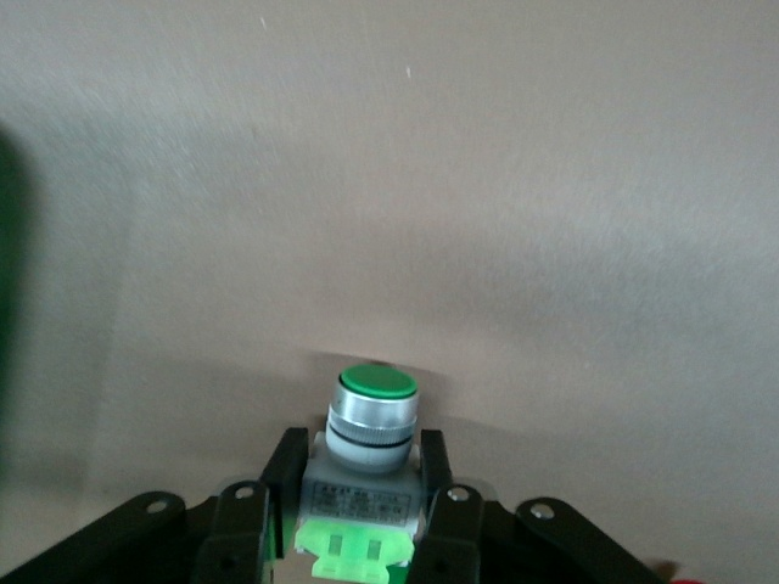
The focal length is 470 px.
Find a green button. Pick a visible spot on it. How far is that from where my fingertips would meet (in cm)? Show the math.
Where the fingertips would meet: at (363, 475), depth ≈ 16.4 cm
Green button: at (380, 382), depth ≈ 15.0 cm
Ahead = object depth - fingertip depth = 15.0 - 16.4 = -1.4 cm
Right of the fingertips ≈ 0.6 cm
Down from the fingertips ≈ -3.5 cm
Distance = √(ahead² + right² + down²) = √((-1.4)² + 0.6² + (-3.5)²) = 3.8 cm
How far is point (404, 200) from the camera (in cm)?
15.5
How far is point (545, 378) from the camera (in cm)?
16.7
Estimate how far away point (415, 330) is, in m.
0.163
